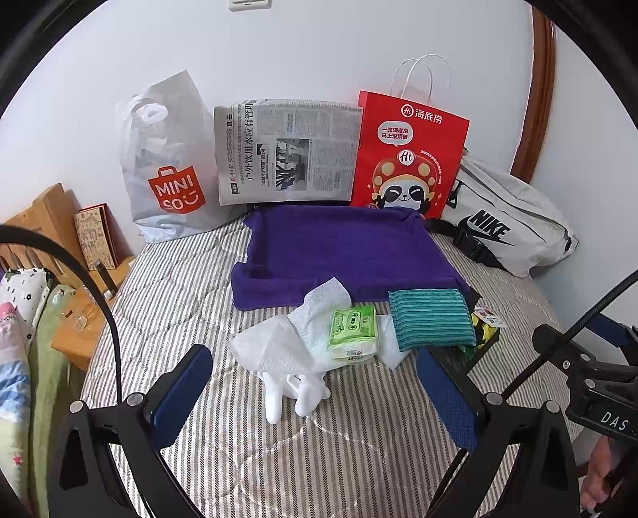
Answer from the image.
[INFO] white cloth (x, y): (279, 346)
[INFO] newspaper position in the image: (287, 151)
[INFO] red paper bag pixel: (406, 155)
[INFO] teal striped sponge position in the image: (430, 318)
